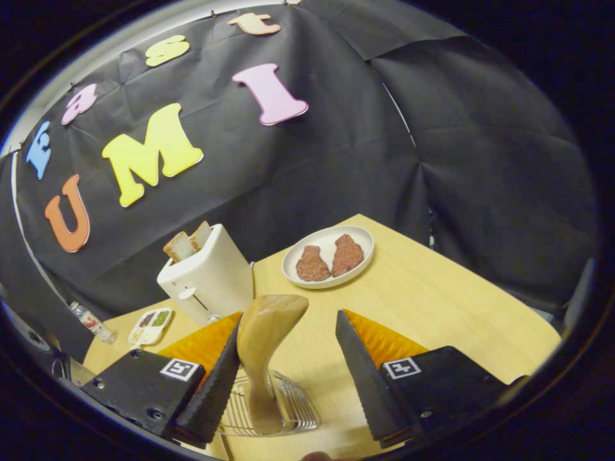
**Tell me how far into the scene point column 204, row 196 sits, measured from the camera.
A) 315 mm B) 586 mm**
B

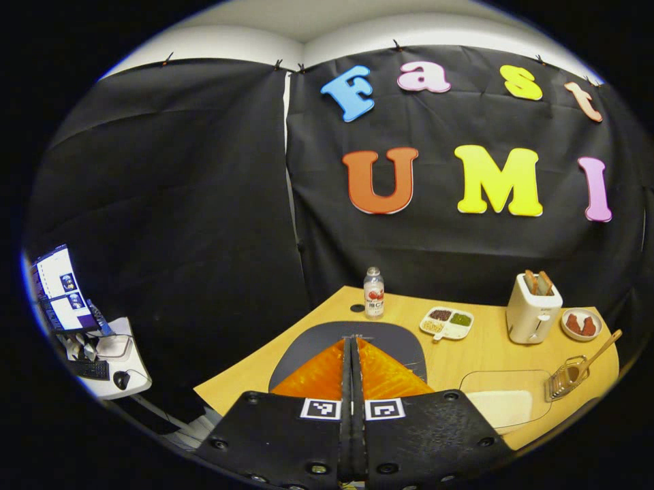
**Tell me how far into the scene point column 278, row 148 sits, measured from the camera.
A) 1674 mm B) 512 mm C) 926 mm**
C

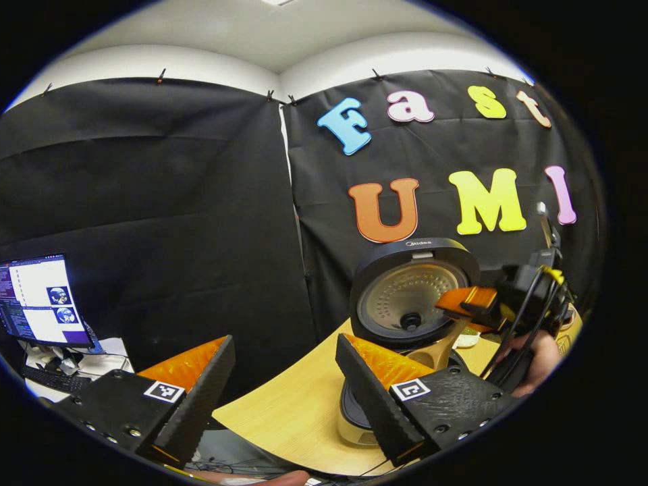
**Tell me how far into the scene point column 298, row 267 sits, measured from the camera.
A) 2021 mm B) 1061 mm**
B

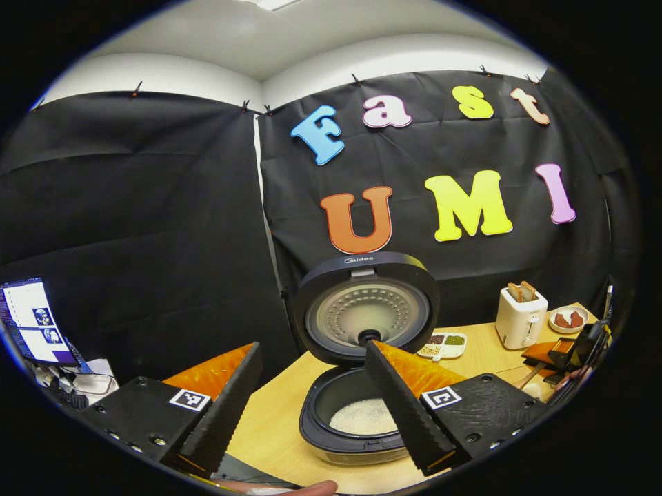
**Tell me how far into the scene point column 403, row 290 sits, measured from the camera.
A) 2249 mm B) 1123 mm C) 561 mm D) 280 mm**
D

